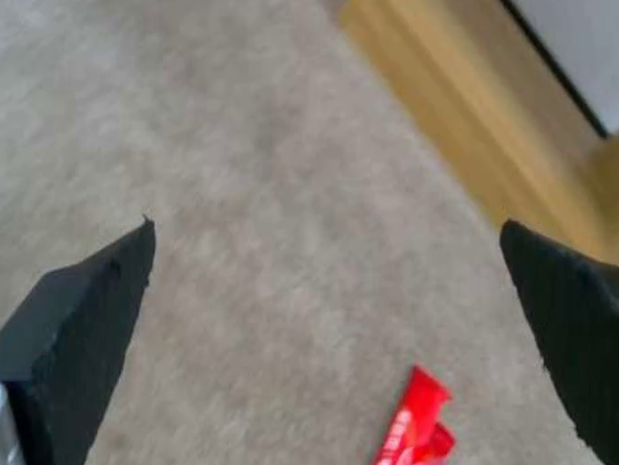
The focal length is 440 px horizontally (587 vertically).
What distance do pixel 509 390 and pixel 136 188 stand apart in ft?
1.700

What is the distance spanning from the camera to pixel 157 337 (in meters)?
0.391

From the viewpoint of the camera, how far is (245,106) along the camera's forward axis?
0.546 metres

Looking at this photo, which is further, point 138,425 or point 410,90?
point 410,90

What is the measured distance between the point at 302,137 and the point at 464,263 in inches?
11.18

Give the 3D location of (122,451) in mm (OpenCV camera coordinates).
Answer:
(-150, 131, 342)

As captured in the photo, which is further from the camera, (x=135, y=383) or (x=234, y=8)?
(x=234, y=8)

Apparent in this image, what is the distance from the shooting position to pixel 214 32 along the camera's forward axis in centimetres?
56.4

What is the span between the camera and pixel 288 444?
41.8 cm

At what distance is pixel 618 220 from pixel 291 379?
0.668 meters

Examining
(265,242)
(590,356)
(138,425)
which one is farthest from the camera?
(265,242)

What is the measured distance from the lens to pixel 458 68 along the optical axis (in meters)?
0.692

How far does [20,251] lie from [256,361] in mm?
220

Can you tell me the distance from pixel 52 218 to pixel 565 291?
400 millimetres

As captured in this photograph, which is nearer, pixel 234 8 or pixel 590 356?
pixel 590 356

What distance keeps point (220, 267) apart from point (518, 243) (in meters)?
0.358

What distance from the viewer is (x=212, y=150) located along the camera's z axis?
49.7 cm

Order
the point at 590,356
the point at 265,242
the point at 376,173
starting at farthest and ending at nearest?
1. the point at 376,173
2. the point at 265,242
3. the point at 590,356

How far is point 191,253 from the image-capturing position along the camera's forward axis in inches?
17.22

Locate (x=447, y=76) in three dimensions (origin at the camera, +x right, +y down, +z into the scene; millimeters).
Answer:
(214, -182, 692)

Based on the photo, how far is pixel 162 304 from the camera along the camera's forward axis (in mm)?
403

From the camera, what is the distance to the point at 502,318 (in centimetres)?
66.0

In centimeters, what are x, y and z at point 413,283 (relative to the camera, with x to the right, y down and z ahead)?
(13.8, 5.0, 58.8)
